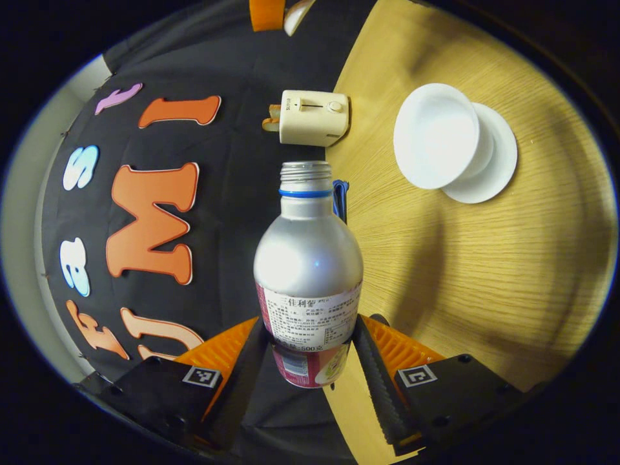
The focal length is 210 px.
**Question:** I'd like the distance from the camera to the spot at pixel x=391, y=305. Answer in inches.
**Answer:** 8 inches

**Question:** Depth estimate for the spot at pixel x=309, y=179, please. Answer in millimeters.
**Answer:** 90 millimeters

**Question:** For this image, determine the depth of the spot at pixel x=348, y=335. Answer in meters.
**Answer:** 0.11 meters

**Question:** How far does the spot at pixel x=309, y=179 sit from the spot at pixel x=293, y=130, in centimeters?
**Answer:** 35 centimeters

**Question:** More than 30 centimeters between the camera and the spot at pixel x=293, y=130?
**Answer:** yep

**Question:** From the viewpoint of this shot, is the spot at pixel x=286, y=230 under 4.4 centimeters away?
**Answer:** nope

